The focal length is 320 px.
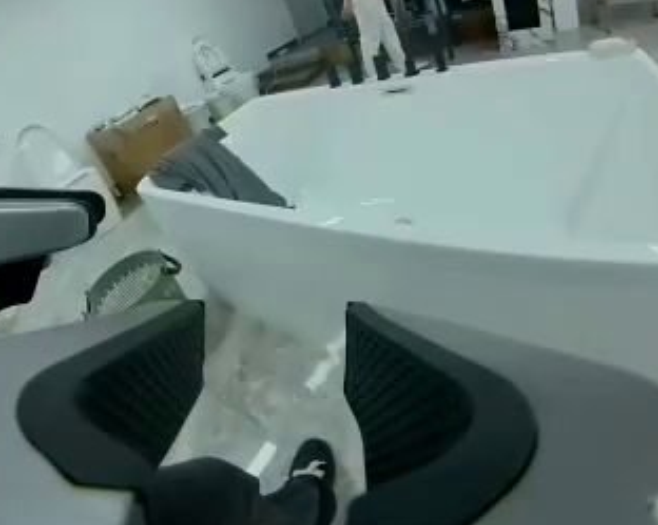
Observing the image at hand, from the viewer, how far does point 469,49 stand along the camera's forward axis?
93.82 inches

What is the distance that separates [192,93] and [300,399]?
3.267 metres

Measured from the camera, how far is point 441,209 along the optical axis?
1.093 m

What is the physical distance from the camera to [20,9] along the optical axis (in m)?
1.258

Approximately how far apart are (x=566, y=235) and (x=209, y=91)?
3.378 meters

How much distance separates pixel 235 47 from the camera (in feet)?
10.497

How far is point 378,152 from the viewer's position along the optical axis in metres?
1.094

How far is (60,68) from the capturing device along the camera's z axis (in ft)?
5.738

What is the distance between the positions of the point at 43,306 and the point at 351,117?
210.4 centimetres

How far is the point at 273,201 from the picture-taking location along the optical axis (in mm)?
1286

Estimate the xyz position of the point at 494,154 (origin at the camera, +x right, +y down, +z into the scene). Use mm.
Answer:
(516, -296, 898)

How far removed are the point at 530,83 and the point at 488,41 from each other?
8.094 feet

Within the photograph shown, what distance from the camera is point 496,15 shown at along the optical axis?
1914mm

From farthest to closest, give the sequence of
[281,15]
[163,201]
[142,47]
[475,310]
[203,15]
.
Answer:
[281,15] > [203,15] > [142,47] > [163,201] > [475,310]

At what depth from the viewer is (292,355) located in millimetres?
1048

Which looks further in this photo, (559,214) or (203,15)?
(203,15)

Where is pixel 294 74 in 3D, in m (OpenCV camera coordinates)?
(-0.378, -2.235, 3.343)

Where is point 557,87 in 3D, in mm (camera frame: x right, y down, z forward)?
(642, -412, 692)

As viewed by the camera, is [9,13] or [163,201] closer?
[163,201]

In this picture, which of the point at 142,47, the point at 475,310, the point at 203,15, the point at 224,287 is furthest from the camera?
the point at 203,15

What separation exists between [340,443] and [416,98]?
100.3 centimetres

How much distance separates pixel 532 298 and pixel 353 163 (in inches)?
34.69

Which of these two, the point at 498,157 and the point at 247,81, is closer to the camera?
the point at 498,157
